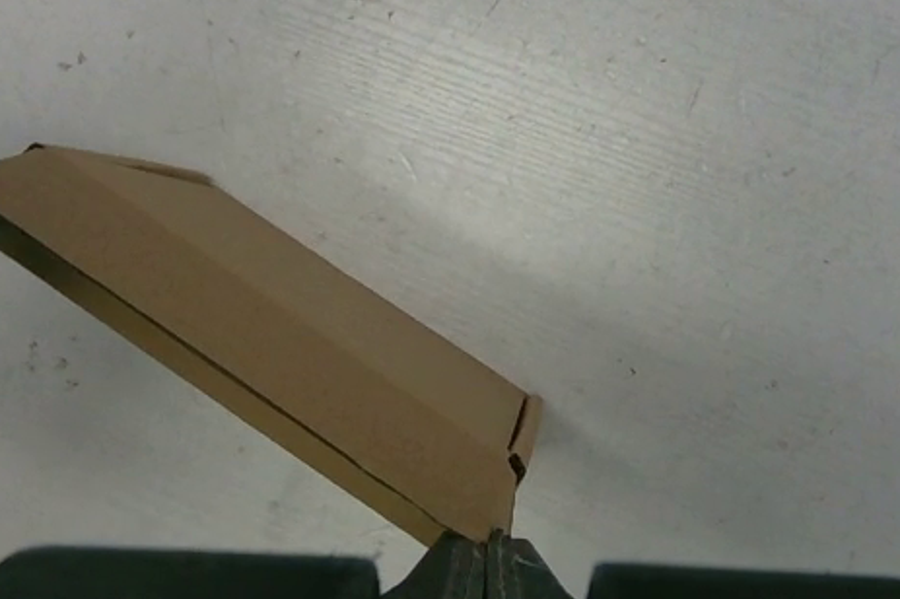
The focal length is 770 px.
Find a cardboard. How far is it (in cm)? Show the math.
Location: (321, 364)
Edge pixels: (15, 157), (515, 494)
Apparent size = √((515 - 15)² + (494 - 157)²) = 603 px
Real size ≈ 12.9 cm
Depth = focal length · real size / apparent size = 770 · 12.9 / 603 = 16.5 cm
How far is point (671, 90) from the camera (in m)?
0.229
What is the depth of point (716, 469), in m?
0.229
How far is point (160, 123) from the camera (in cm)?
24.9
